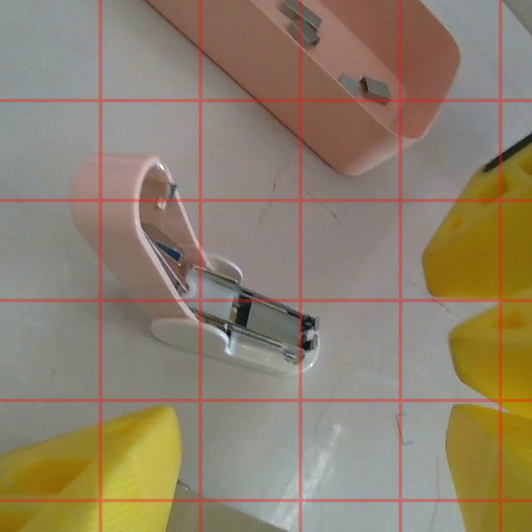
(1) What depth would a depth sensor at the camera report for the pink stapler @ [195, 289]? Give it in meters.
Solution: 0.143
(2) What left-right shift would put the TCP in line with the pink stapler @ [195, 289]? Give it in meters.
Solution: left: 0.038
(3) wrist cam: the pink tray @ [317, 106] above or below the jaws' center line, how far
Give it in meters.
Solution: up: 0.050
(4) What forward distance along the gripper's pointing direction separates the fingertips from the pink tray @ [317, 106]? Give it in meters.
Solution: 0.148
